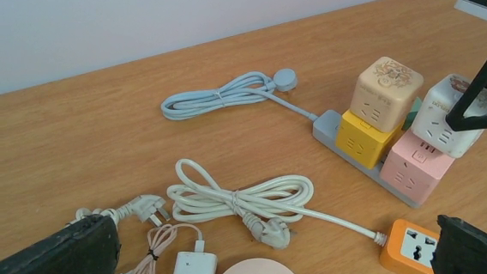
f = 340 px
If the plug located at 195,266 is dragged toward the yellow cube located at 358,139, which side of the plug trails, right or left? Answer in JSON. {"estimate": "left"}
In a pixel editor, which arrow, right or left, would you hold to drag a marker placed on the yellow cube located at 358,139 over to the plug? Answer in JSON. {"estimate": "left"}
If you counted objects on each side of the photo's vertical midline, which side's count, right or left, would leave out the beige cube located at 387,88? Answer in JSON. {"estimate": "left"}
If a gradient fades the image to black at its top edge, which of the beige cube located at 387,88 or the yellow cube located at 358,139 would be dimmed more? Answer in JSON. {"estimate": "the beige cube"}
